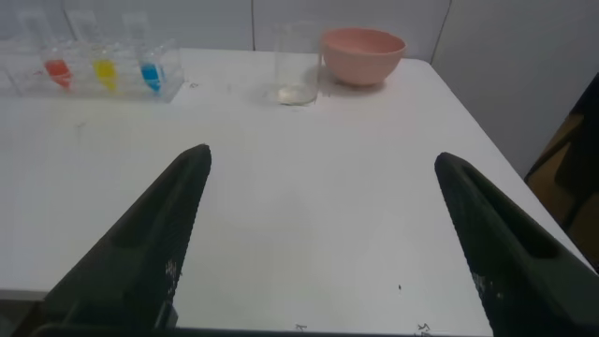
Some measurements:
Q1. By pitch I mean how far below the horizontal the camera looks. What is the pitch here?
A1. Approximately 40 degrees.

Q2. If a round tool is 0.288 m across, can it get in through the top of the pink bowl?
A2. No.

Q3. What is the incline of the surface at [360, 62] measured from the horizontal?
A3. Approximately 72 degrees.

